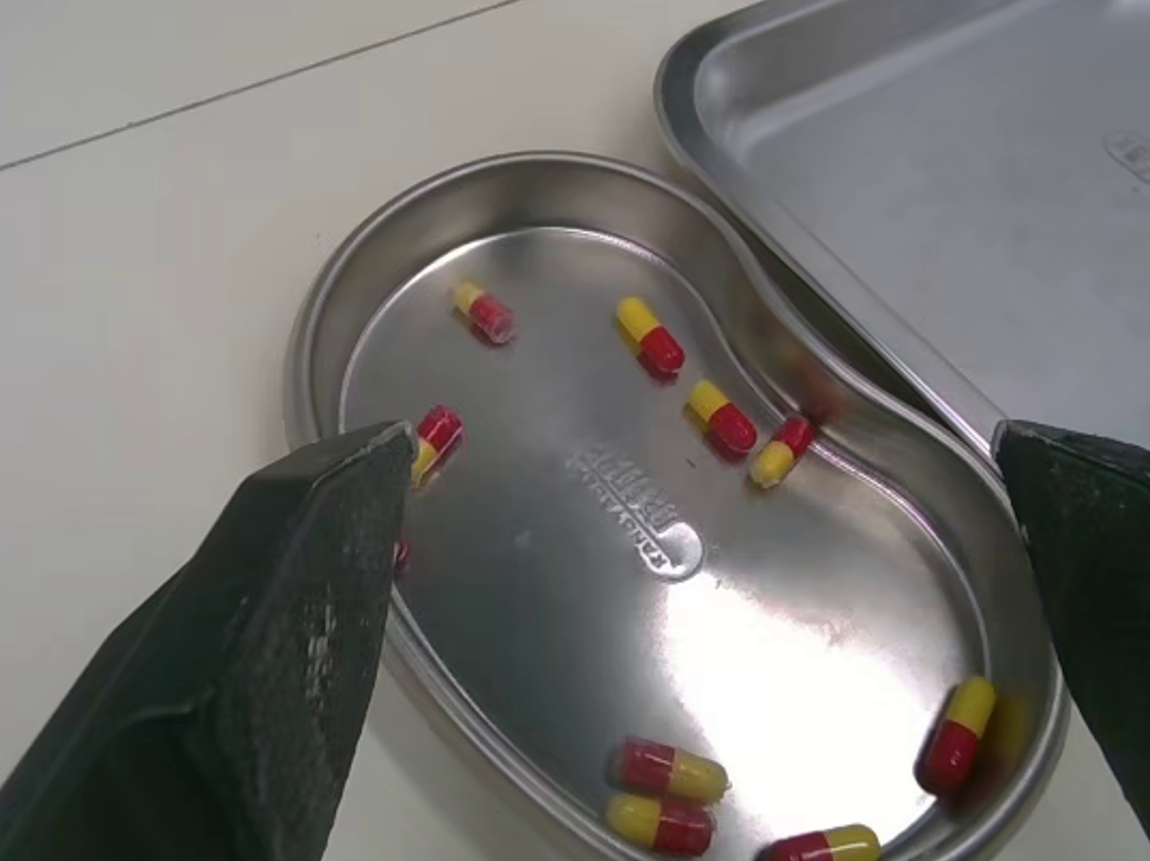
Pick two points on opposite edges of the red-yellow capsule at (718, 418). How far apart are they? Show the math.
Real size ≈ 2.0 cm
Edge pixels: (692, 392), (751, 451)
Size in pixels = √((751 − 692)² + (451 − 392)²) = 83 px
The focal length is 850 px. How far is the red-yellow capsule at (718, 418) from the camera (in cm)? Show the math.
Depth = focal length × real size / size in pixels = 850 × 2.0 / 83 = 20.5 cm
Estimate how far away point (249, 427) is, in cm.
19.1
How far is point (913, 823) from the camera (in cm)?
15.3
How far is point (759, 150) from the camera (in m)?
0.258
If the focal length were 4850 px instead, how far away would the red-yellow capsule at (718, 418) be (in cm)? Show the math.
Depth = focal length × real size / size in pixels = 4850 × 2.0 / 83 = 116.9 cm
